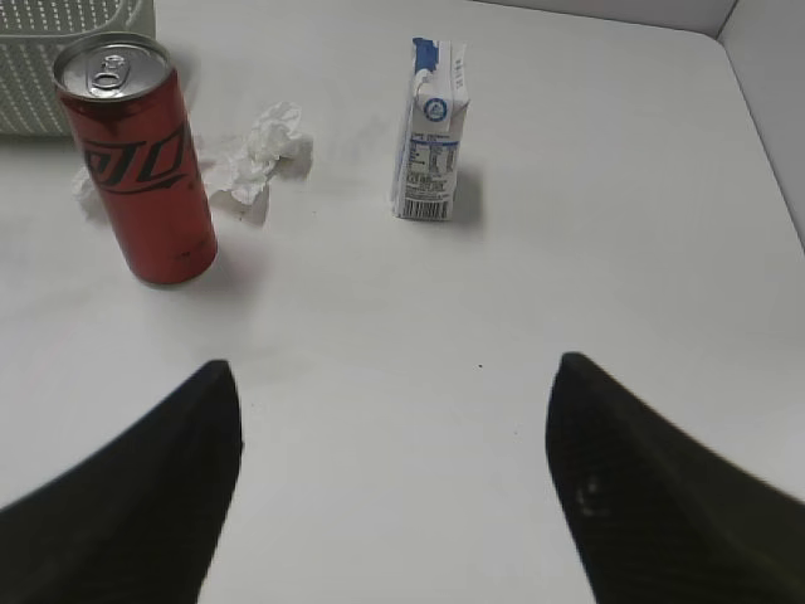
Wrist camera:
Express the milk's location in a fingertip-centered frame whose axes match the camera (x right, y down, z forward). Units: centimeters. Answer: (1.4, -9.5, 27.4)
